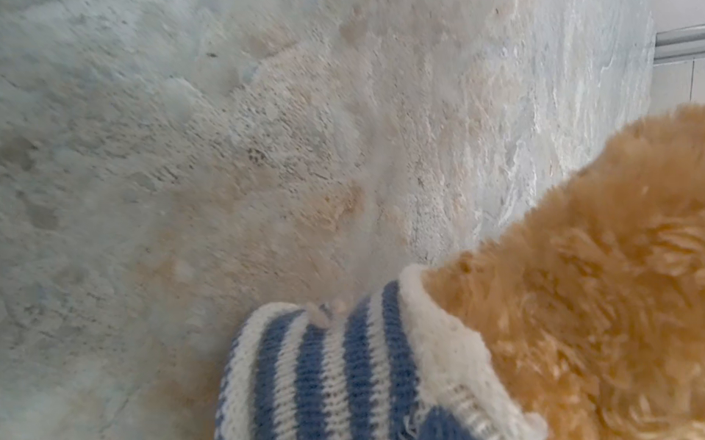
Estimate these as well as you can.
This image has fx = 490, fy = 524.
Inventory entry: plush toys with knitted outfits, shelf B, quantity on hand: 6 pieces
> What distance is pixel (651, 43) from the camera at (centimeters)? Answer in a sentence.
Measured from the camera, pixel (651, 43) is 63.3cm away.
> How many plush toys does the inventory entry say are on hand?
The entry lists 6 pieces on hand.
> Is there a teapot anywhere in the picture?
No, there isn't.
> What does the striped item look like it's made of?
Knitted yarn
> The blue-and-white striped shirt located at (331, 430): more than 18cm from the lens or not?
no
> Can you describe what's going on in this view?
A fuzzy golden-brown object, possibly a stuffed toy, is seen close up on the right, with a blue-and-white striped knitted piece at the bottom. Behind them is a mottled grey surface with brownish patches and a rough, worn look. A bit of something pale with straight lines shows in the top right corner.
